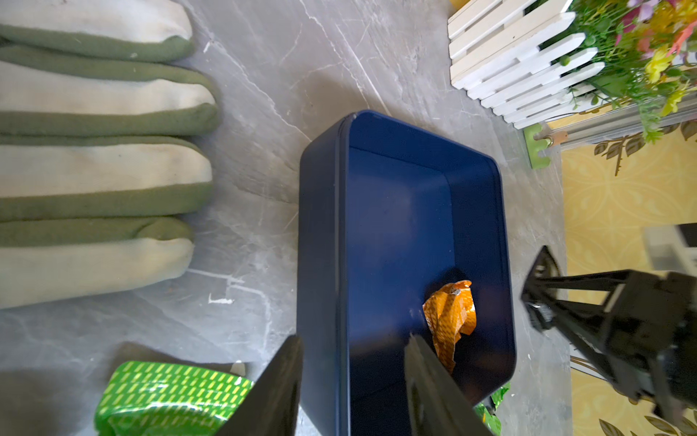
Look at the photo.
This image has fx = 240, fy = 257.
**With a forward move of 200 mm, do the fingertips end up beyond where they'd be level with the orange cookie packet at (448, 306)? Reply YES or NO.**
YES

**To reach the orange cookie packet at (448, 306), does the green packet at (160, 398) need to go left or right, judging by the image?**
right

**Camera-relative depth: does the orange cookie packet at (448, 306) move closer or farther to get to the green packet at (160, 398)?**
closer

